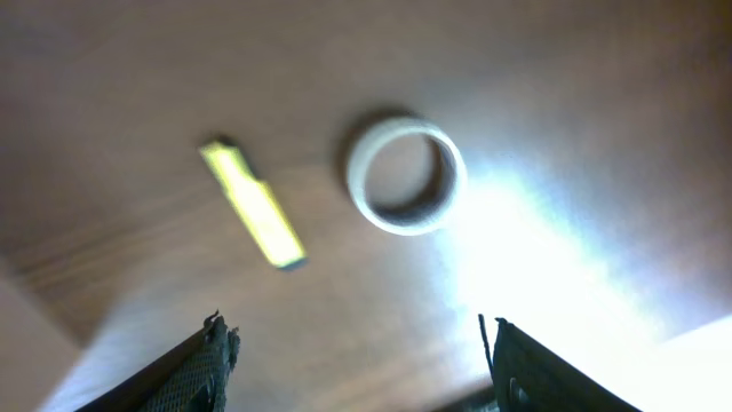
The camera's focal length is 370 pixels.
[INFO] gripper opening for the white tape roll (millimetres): 96
